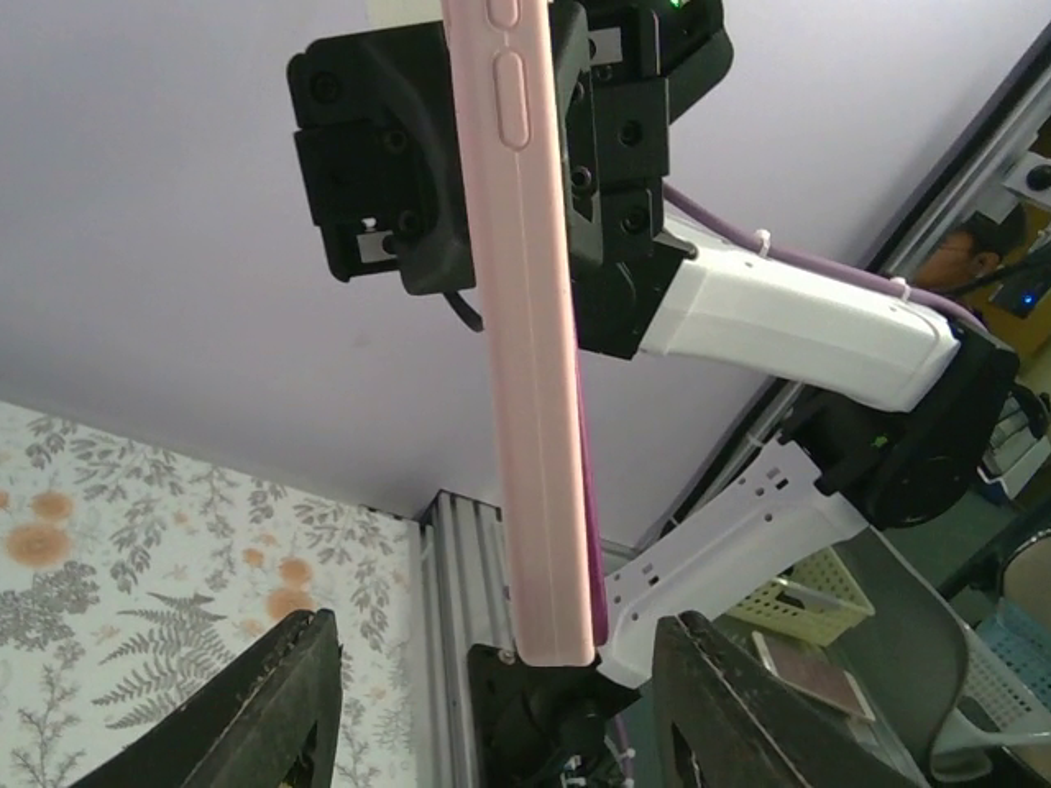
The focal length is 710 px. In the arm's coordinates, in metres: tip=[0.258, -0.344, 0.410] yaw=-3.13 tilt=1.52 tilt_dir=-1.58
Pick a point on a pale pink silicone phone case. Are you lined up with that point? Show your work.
Pale pink silicone phone case: pixel (524, 296)
Going straight down, the gripper lands: below the picture
Gap right in the picture: about -0.015 m
Gap up in the picture: about 0.023 m
Picture right, in the arm's axes = (cos(yaw), sin(yaw)) = (cos(-3.13), sin(-3.13)) = (-1.000, -0.012)
Picture up, in the arm's axes = (-sin(yaw), cos(yaw)) = (0.012, -1.000)
Move = gap right * picture right + gap up * picture up = -0.015 * (-1.000, -0.012) + 0.023 * (0.012, -1.000) = (0.015, -0.023) m
Goal = tip + move = (0.258, -0.344) + (0.015, -0.023) = (0.273, -0.367) m
Length of the move = sqrt(0.015^2 + (-0.023)^2) = 0.027 m
Lined up (within 0.02 m)? 0.027 >= 0.02, so no
